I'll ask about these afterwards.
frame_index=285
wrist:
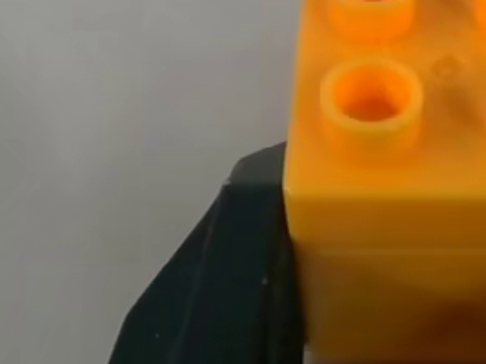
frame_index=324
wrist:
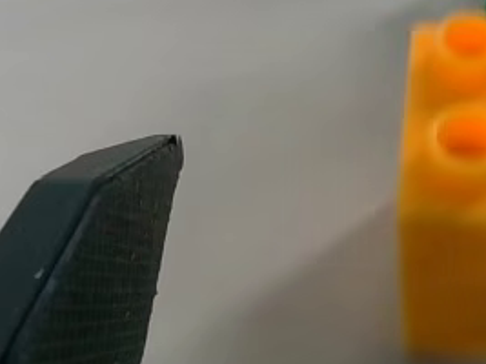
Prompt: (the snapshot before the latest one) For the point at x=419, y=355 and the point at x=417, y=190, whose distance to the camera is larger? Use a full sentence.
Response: Of the point at x=419, y=355 and the point at x=417, y=190, the one sitting further away is the point at x=419, y=355.

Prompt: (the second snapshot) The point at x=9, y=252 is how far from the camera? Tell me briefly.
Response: The point at x=9, y=252 is at a depth of 2.8 inches.

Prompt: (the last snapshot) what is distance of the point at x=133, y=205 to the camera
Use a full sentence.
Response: In camera coordinates, the point at x=133, y=205 has a depth of 3.4 inches.

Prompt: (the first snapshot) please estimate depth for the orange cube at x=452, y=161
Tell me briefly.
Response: The depth of the orange cube at x=452, y=161 is 2.5 inches.

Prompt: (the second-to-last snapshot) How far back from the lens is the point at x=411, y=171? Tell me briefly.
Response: The depth at the point at x=411, y=171 is 2.5 inches.

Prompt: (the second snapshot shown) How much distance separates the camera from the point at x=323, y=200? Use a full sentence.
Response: Seen from the camera, the point at x=323, y=200 lies at a depth of 4.8 inches.

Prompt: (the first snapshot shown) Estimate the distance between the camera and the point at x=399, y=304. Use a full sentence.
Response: In camera coordinates, the point at x=399, y=304 has a depth of 3.1 inches.

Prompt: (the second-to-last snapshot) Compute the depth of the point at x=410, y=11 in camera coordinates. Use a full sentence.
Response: In camera coordinates, the point at x=410, y=11 has a depth of 2.9 inches.

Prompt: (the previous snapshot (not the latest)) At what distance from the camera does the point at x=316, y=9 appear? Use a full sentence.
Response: Along the camera's viewing axis, the point at x=316, y=9 is 3.2 inches out.

